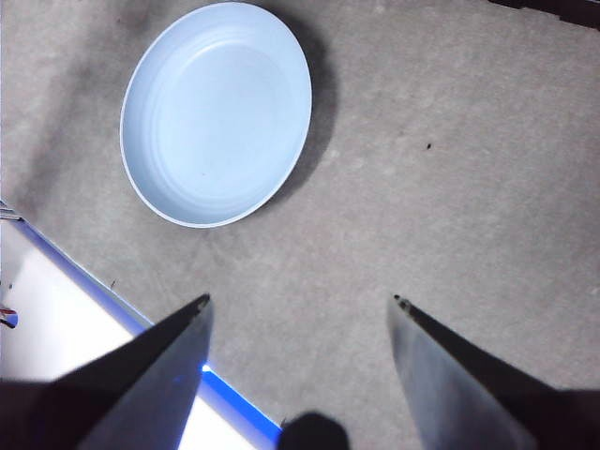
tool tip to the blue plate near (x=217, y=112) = 303 millimetres.
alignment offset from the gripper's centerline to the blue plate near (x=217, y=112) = 83 millimetres left, 26 millimetres up.
